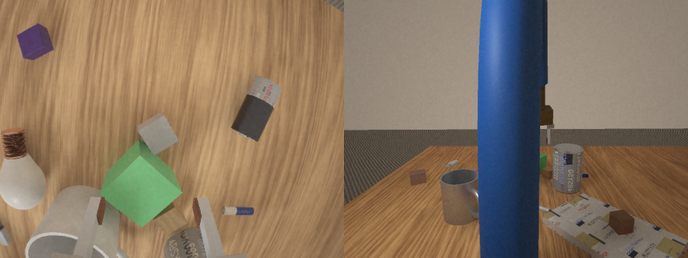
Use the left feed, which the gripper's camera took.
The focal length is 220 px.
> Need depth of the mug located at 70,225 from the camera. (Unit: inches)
6.0 in
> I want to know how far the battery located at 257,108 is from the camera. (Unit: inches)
8.0 in
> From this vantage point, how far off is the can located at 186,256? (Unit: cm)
20.9 cm
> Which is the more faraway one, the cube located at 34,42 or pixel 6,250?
Pixel 6,250
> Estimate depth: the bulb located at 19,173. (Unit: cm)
16.8 cm
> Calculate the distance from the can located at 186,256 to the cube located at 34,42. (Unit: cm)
26.2 cm
